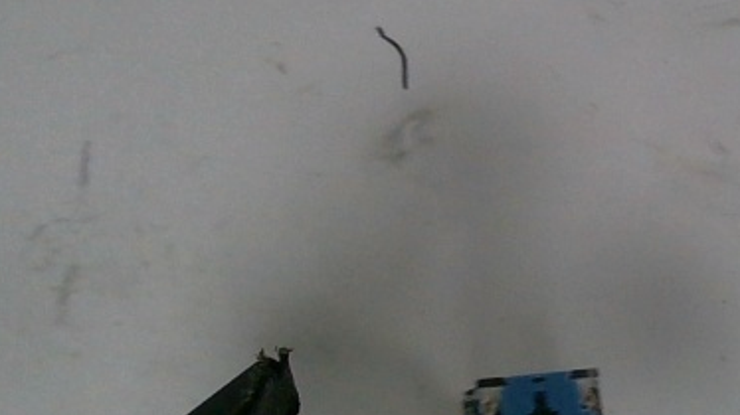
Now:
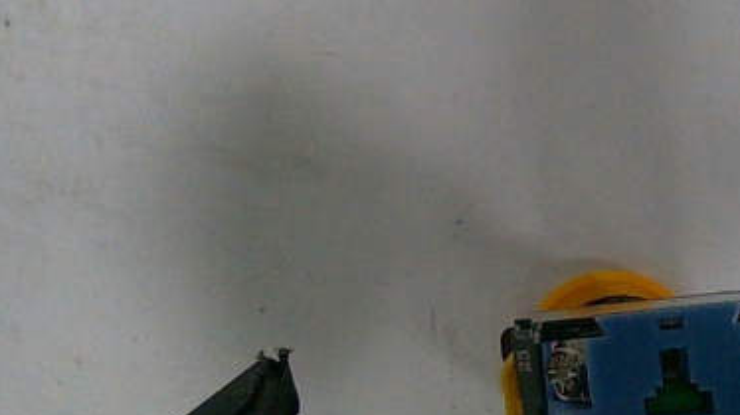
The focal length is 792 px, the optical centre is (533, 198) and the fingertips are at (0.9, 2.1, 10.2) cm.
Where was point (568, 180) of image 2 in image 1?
[489, 361]
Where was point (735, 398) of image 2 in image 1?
[568, 414]
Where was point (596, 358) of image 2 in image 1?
[504, 396]
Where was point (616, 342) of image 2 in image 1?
[513, 388]
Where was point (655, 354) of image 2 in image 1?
[531, 394]
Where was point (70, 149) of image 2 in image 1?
[176, 340]
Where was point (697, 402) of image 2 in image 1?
out of view
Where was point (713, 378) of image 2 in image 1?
[558, 405]
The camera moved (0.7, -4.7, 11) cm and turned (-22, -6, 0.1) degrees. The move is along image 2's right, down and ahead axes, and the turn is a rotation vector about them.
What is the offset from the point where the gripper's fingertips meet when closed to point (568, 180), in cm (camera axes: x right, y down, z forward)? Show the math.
Same point in image 1: (489, 361)
Lens distortion: small
With the camera's turn undone = (489, 361) rotated by (22, 6, -0.1) degrees = (573, 53)
Parallax in y = 53 - 180 = -127 px
Pixels from centre = 53 - 198 = -145 px
Depth = (focal length * move down - pixels from centre * move ahead) / parallax = (792 * (-4.7) - (-145) * 11) / (-127) = (-3722.4 - (-1595)) / (-127) = -2127.4 / (-127) = 16.8 cm
Right of the camera = (x - centre x) * depth / focal length = (568 - 533) * 16.8 / 792 = 0.7 cm
Down from the camera = (y - centre y) * depth / focal length = (180 - 198) * 16.8 / 792 = -0.4 cm
From the fingertips = (right, down, depth) - fingertips = (0.7, -0.4, 16.8) - (0.9, 2.1, 10.2) = (-0.2, -2.5, 6.6) cm
Would closing now pinch that exact spot? no
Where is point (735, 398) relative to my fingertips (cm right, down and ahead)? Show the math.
Same point in image 1: (568, 414)
Lens distortion: small
With the camera's turn undone = (568, 414) rotated by (22, 6, -0.1) degrees = (651, 105)
Parallax in y = 105 - 398 = -293 px
Pixels from centre = 105 - 198 = -93 px
Depth = (focal length * move down - pixels from centre * move ahead) / parallax = (792 * (-4.7) - (-93) * 11) / (-293) = (-3722.4 - (-1023)) / (-293) = -2699.4 / (-293) = 9.2 cm
Right of the camera = (x - centre x) * depth / focal length = (735 - 533) * 9.2 / 792 = 2.3 cm
Down from the camera = (y - centre y) * depth / focal length = (398 - 198) * 9.2 / 792 = 2.3 cm
From the fingertips = (right, down, depth) - fingertips = (2.3, 2.3, 9.2) - (0.9, 2.1, 10.2) = (1.4, 0.2, -1.0) cm
Would closing now pinch that exact spot? yes
